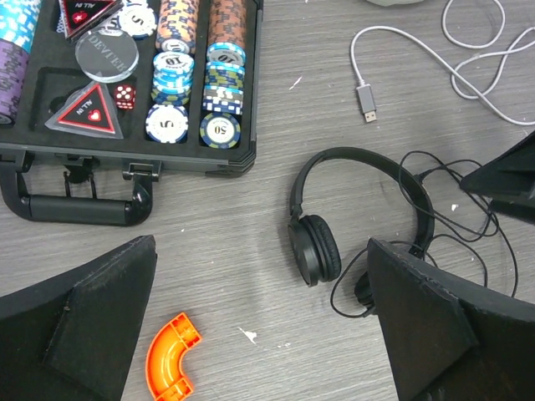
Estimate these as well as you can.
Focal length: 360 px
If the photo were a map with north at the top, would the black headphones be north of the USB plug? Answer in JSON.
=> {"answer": "no"}
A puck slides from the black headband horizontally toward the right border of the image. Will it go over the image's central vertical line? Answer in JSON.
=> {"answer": "no"}
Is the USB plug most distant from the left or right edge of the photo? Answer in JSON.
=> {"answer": "left"}
